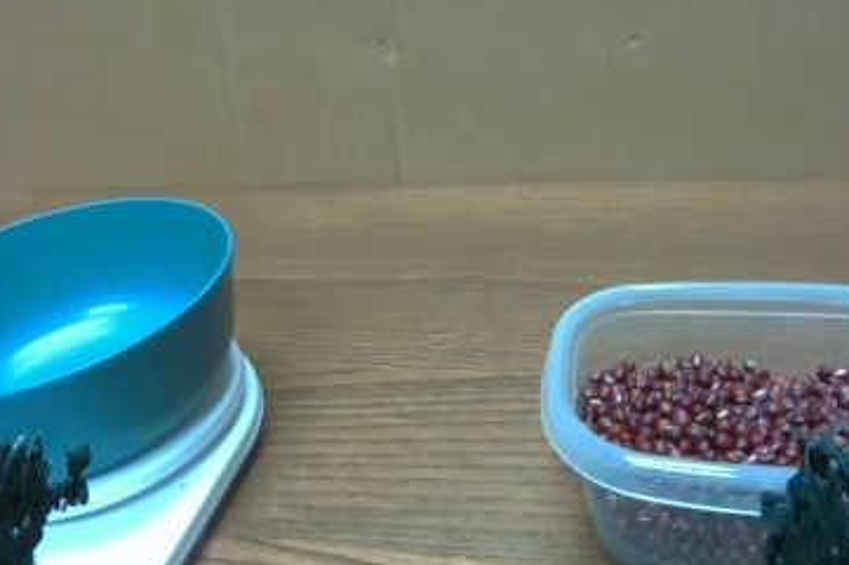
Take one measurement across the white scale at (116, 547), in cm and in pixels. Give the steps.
Actual span ≈ 4.7 cm
Edges: (106, 473), (203, 530)
Apparent span = √((203 - 106)² + (530 - 473)²) = 113 px
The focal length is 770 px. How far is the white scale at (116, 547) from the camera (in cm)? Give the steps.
Distance = focal length × actual span / apparent span = 770 × 4.7 / 113 = 32.0 cm
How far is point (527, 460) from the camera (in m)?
0.350
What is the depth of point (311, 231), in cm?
59.5
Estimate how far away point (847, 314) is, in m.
0.318
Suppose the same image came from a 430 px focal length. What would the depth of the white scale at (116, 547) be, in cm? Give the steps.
Distance = focal length × actual span / apparent span = 430 × 4.7 / 113 = 17.9 cm
